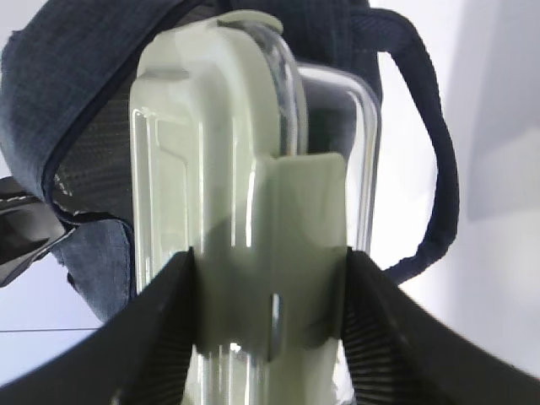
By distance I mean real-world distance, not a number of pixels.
As the crow flies, the point at (298, 358) to the point at (472, 367) is 1.8 in.
The distance between the lens and the point at (472, 367) is 2.5 in.
From the viewpoint of this photo, the point at (509, 220) is 11.9 in away.
In this image, the depth of the point at (387, 308) is roughly 3.3 in.
